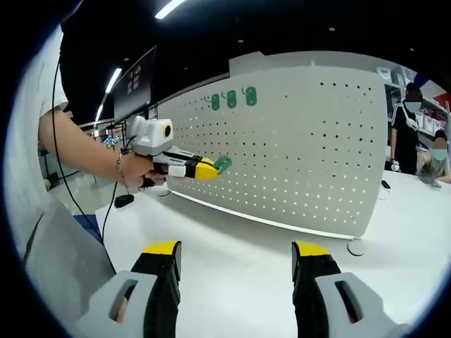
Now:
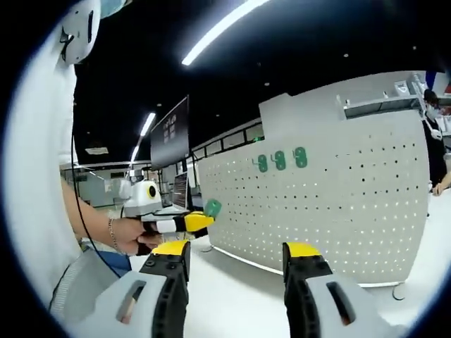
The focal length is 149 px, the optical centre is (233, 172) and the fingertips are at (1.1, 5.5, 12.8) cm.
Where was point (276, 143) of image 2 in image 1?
[238, 82]
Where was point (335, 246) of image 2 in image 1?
[293, 197]
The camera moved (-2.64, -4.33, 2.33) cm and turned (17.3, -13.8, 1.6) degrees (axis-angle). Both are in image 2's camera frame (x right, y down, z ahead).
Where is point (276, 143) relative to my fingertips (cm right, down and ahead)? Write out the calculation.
In image 1: (238, 82)
Lens distortion: too large to triangulate
Depth ≈ 33.4 cm
Right of the camera ≈ 10.0 cm
Down from the camera ≈ -6.9 cm
Offset = (right, down, depth) − fingertips = (10.0, -6.9, 33.4) − (1.1, 5.5, 12.8) = (8.9, -12.4, 20.6) cm
Between the fingers? no
